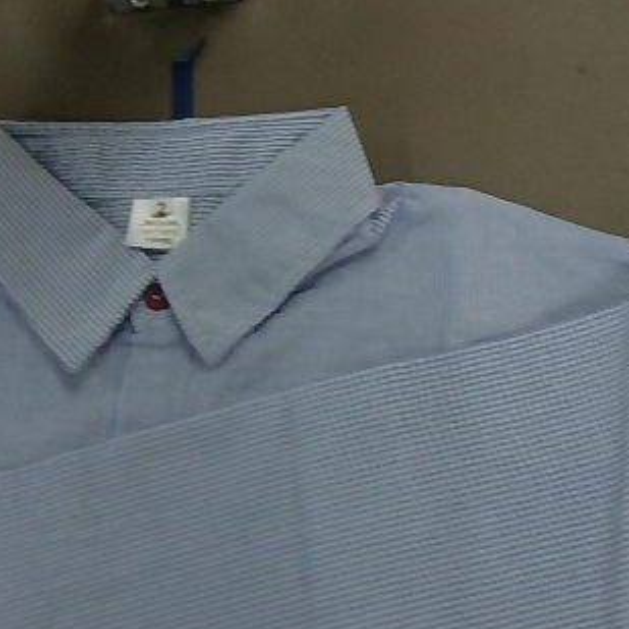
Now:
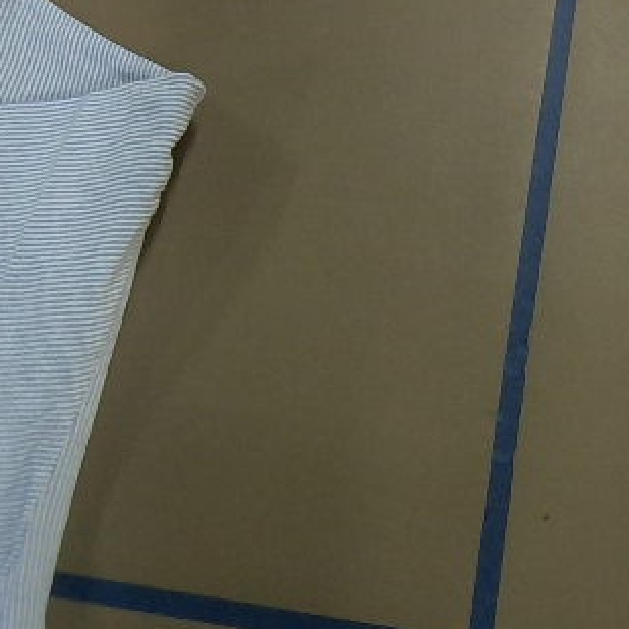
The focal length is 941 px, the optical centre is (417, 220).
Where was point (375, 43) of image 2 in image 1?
out of view
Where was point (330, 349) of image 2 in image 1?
out of view
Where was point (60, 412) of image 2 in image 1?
out of view
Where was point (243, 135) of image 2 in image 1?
out of view
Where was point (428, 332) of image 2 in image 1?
out of view
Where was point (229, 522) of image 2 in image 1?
out of view
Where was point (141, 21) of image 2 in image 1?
out of view
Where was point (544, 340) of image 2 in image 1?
out of view
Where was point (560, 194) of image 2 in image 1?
out of view
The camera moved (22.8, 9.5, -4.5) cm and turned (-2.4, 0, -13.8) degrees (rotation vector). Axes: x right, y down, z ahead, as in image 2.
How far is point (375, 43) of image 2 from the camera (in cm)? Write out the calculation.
Match in image 1: out of view, so can't triangulate
Depth by eye ≈ 45.6 cm
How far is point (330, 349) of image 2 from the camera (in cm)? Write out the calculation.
Match in image 1: out of view, so can't triangulate
Depth by eye ≈ 41.4 cm
